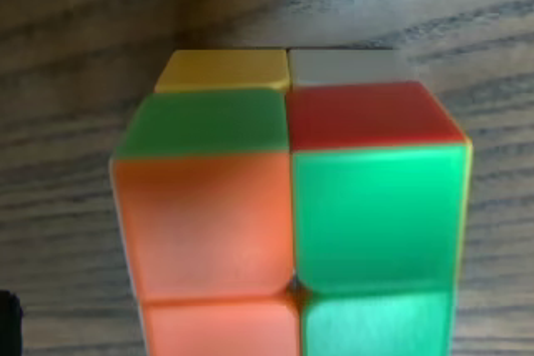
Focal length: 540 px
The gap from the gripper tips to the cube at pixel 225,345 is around 0.014 meters.
